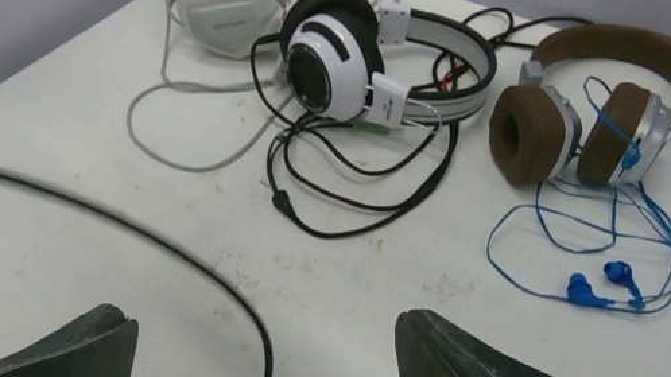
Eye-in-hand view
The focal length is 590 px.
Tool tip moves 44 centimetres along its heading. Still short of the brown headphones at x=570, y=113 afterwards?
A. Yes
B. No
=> B
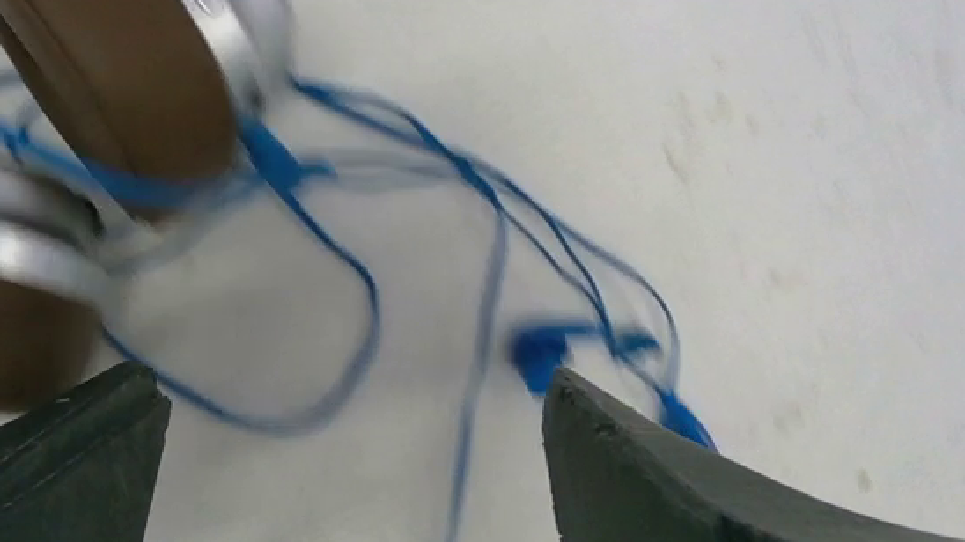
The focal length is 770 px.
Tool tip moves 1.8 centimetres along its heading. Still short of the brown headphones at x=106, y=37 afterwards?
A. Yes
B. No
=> A
